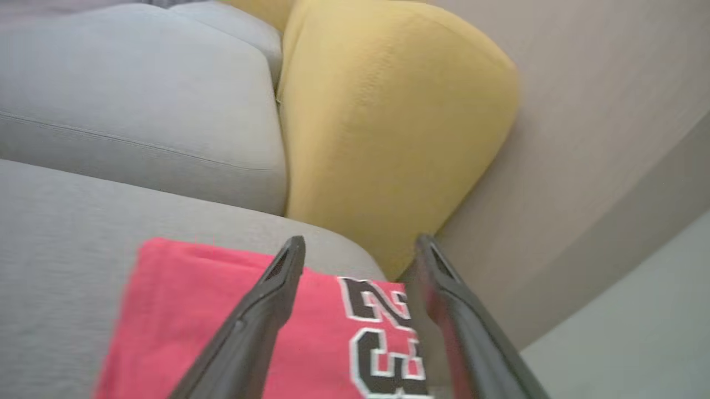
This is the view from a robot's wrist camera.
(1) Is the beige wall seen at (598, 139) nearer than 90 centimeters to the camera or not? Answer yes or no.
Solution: yes
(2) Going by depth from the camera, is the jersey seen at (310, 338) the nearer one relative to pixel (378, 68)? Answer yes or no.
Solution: yes
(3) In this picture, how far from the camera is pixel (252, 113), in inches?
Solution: Looks like 23.9 inches.
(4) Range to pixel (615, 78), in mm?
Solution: About 364 millimeters.
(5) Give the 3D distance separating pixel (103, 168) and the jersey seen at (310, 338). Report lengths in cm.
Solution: Around 41.5 centimeters.
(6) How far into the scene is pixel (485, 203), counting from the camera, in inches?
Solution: Estimated at 20.1 inches.
